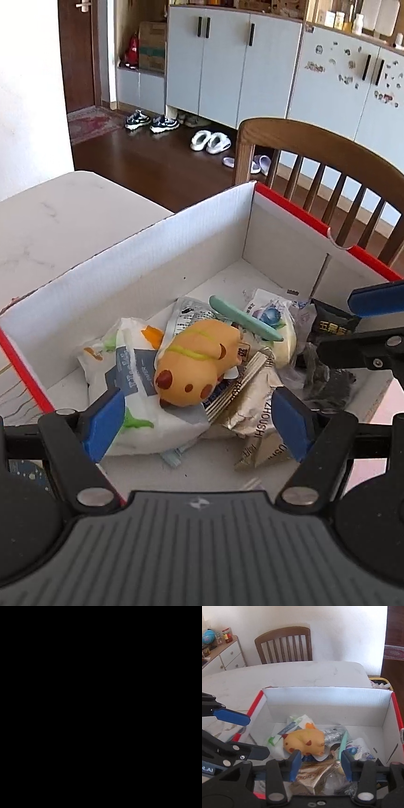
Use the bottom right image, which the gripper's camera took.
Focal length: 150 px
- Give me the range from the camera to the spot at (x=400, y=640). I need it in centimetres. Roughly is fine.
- 227 centimetres
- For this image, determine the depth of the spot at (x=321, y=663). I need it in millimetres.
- 592 millimetres
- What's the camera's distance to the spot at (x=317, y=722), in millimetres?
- 358 millimetres
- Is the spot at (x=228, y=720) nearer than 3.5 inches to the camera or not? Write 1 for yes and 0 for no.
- 0
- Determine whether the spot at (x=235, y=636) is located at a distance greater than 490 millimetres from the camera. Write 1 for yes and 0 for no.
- 1
